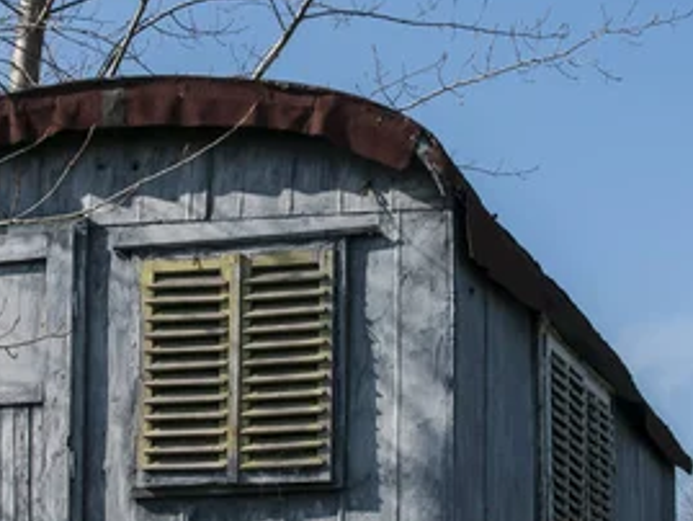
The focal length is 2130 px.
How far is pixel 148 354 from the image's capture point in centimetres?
874

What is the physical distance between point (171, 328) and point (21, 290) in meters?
0.71

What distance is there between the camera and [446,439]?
833 centimetres

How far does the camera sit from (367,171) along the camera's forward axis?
28.6ft

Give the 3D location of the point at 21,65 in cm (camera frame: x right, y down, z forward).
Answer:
(-216, -129, 1414)

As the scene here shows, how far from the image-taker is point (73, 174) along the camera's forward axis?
907 cm

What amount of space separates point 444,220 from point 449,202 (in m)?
0.07

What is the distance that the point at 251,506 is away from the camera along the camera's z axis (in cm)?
852

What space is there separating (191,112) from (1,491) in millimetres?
1758

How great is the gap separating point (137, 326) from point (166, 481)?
0.67m

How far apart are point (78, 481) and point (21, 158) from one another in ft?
4.77

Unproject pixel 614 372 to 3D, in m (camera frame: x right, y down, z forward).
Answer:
(1.48, 0.62, 11.83)

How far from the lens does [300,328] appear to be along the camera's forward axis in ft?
28.2

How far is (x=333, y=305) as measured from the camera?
28.1ft

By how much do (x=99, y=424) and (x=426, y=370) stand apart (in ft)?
4.56

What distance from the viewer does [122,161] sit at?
9.02 m

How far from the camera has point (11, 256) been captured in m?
9.00

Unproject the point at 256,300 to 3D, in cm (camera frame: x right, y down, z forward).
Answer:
(-37, 16, 868)
